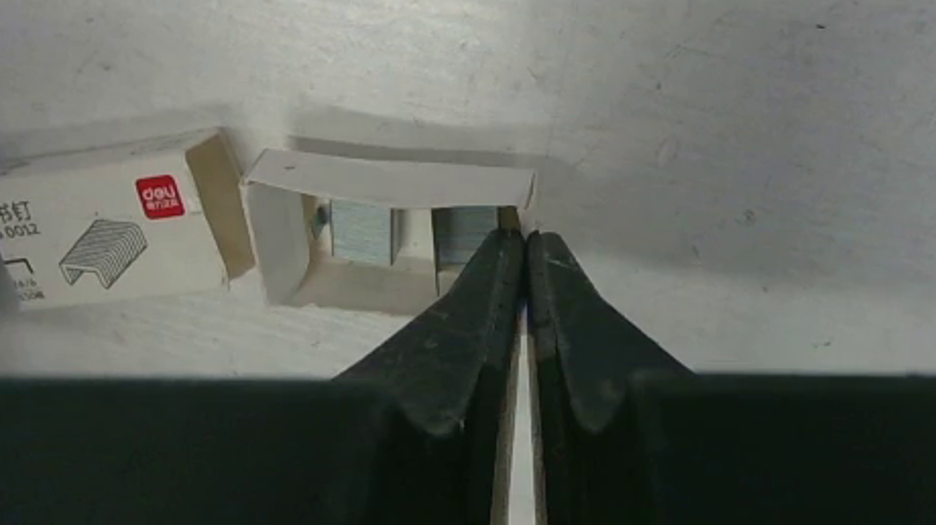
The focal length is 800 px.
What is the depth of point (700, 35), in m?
0.141
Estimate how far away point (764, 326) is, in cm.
16.9
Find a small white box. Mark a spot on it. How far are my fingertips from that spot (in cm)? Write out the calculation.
Where the fingertips would meet: pixel (523, 249), depth ≈ 14.9 cm
Small white box: pixel (129, 220), depth ≈ 15.6 cm
Ahead = object depth − fingertip depth = 15.6 − 14.9 = 0.7 cm
Right of the fingertips ≈ -7.7 cm
Down from the fingertips ≈ -0.4 cm
Total distance = √(ahead² + right² + down²) = √(0.7² + (-7.7)² + (-0.4)²) = 7.7 cm
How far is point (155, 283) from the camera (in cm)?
16.1
